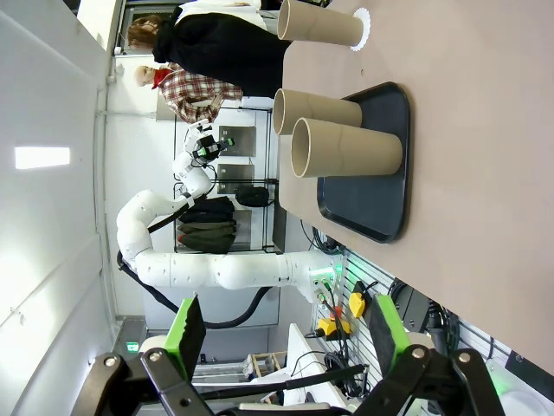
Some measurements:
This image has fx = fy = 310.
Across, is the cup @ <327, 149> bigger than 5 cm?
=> yep
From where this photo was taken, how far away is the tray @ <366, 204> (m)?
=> Roughly 0.564 m.
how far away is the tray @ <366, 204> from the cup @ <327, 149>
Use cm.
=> My estimate is 19.6 cm.
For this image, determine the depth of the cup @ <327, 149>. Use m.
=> Maybe 0.407 m.
